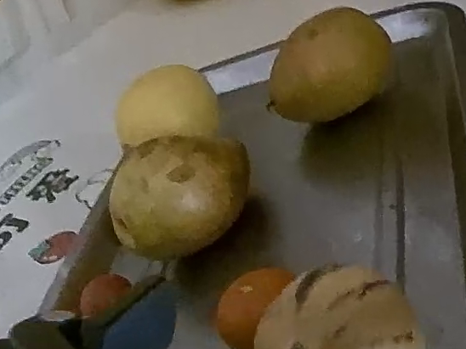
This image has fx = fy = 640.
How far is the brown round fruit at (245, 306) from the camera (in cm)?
21.8
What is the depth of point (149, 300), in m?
0.116
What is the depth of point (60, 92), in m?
0.513
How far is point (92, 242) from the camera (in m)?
0.292
